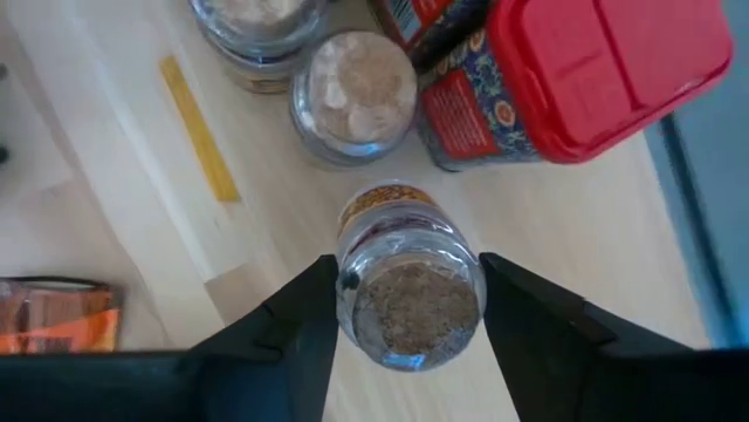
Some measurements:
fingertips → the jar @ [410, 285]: 0.021 meters
